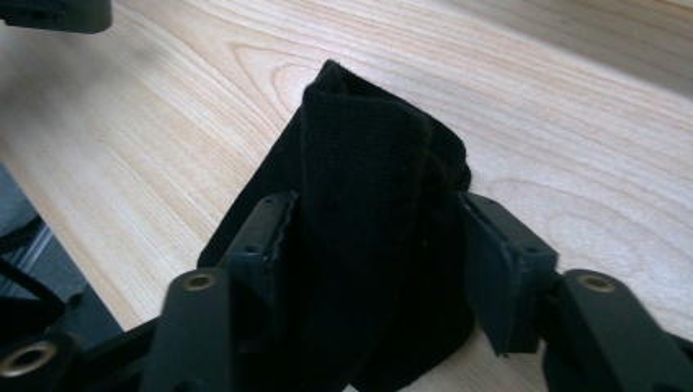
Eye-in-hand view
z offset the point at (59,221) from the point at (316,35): 3.0 cm.
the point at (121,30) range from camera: 19.6 cm.
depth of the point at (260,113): 15.0 cm.
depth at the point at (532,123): 11.3 cm.
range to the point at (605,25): 11.1 cm.
